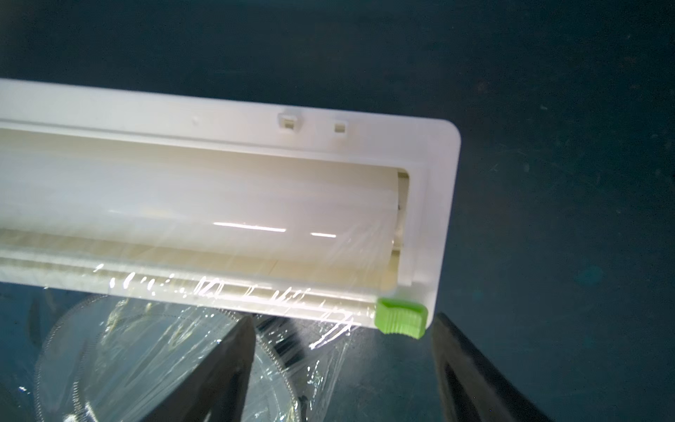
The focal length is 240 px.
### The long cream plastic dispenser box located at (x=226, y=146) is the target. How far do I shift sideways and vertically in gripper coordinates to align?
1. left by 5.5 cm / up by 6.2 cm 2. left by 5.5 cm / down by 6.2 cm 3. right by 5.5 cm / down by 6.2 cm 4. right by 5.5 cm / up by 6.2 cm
1

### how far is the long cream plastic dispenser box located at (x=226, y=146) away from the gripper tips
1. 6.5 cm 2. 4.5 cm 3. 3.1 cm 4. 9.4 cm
4

